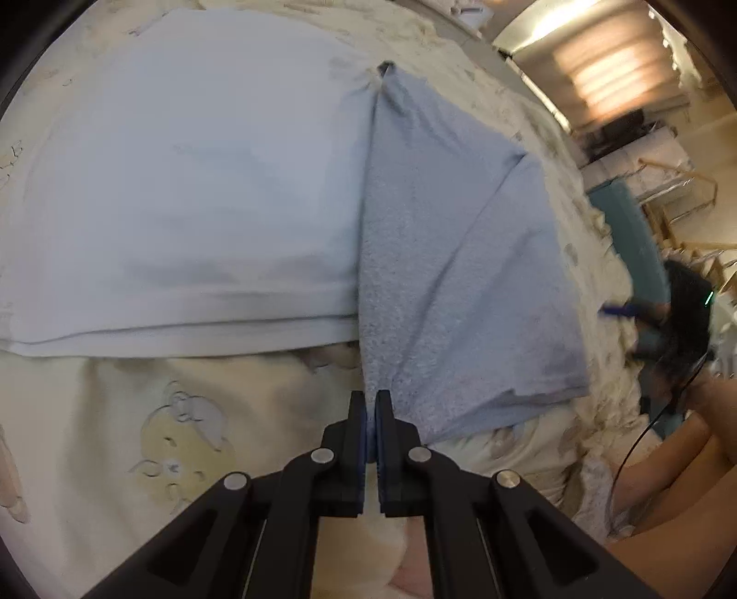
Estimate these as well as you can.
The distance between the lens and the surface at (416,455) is 0.074 m.
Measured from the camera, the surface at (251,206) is 0.150 m away.
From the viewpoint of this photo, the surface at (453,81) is 0.414 m away.
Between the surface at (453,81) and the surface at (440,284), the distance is 0.528 m.
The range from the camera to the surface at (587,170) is 1.702 m.
